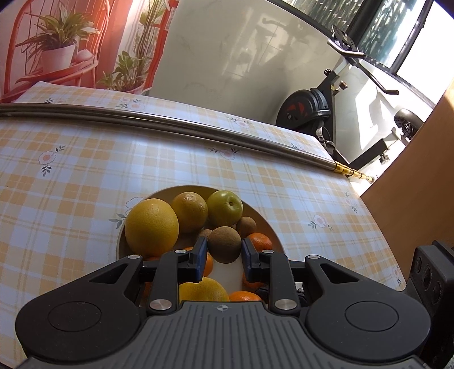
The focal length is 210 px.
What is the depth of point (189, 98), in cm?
140.7
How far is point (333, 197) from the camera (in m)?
0.453
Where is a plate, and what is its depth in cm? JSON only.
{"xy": [229, 274], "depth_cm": 23.2}
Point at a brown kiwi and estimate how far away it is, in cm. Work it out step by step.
Pixel: (224, 240)
Endpoints: (224, 226), (224, 263)
Size in the image = 263 - 226 = 37 px
Real size ≈ 2.6 cm
Distance = focal length · real size / size in the image = 210 · 2.6 / 37 = 14.8 cm
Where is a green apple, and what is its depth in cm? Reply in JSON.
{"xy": [224, 205], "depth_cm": 24.9}
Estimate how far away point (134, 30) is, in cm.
67.5
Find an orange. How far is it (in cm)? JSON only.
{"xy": [259, 240], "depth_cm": 24.5}
